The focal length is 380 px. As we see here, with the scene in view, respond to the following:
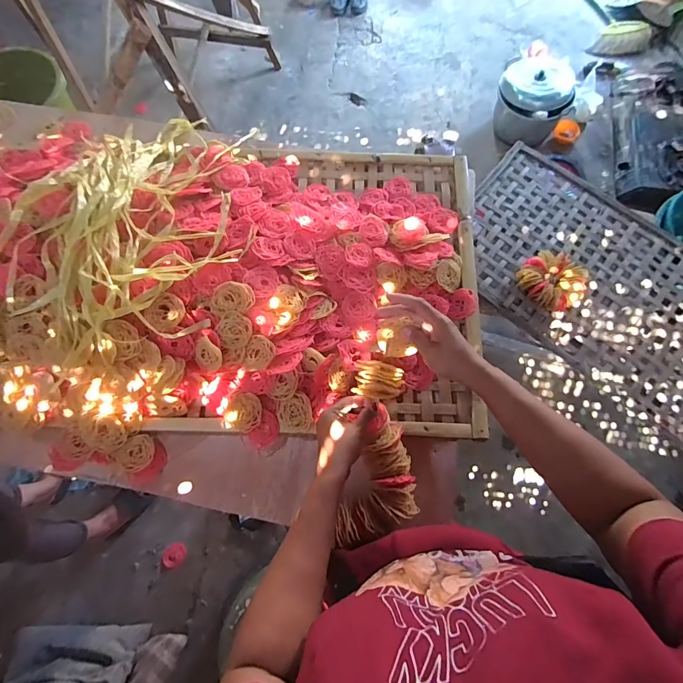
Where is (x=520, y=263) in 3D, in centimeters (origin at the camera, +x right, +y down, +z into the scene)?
(59.0, -25.7, 125.6)

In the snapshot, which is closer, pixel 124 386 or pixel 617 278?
pixel 124 386

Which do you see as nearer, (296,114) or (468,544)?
(468,544)

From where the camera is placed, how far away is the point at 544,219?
130.3cm

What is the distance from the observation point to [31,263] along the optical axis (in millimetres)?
654

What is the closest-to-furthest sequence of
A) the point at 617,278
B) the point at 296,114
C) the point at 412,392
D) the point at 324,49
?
the point at 412,392 → the point at 617,278 → the point at 296,114 → the point at 324,49

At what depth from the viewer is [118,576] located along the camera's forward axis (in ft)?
4.271

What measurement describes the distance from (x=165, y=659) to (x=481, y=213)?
1713mm

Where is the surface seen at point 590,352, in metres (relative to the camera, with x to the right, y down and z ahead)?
(0.760, 0.034, 1.164)

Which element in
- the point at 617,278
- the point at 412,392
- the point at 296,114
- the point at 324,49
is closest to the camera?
the point at 412,392

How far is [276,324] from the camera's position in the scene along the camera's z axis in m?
0.655

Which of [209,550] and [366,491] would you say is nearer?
[366,491]

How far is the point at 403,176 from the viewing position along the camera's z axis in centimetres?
85.2

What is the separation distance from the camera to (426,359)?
51.2cm

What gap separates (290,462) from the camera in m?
0.668

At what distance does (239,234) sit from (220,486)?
453 mm

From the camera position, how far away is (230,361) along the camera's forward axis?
0.647m

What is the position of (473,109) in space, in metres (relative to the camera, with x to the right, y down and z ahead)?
(0.675, -1.188, 1.956)

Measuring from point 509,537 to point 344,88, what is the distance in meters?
2.212

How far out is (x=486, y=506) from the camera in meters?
1.342

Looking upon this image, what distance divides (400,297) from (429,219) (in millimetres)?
376

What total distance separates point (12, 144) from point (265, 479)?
3.059 feet

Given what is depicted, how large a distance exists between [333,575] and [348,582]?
32mm
